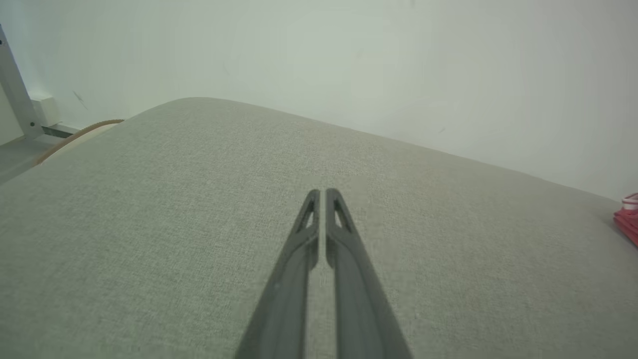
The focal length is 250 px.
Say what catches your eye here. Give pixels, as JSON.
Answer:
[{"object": "garment", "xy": [628, 216]}, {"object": "metal post", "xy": [15, 89]}]

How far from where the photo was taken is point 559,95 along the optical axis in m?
0.559

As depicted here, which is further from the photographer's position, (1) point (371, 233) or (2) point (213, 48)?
(2) point (213, 48)

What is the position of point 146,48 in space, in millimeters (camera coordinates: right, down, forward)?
(-431, -311, 589)

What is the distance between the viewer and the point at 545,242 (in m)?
0.273

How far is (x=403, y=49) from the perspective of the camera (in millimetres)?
543

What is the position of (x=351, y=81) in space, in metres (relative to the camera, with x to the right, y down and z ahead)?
(0.076, -0.222, 0.589)

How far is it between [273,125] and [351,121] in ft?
0.984

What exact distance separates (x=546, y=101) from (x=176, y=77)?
0.923 m

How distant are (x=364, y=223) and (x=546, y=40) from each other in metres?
0.623

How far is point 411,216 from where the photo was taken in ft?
0.848

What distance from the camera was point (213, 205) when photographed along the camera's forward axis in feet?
0.727

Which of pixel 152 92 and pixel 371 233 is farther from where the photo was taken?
pixel 152 92

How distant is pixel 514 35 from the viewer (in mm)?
508

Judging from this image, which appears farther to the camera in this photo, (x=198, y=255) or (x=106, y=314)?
(x=198, y=255)

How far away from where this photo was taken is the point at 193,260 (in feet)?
0.586

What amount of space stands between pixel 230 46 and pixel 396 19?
38.2cm

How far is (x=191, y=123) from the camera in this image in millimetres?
350
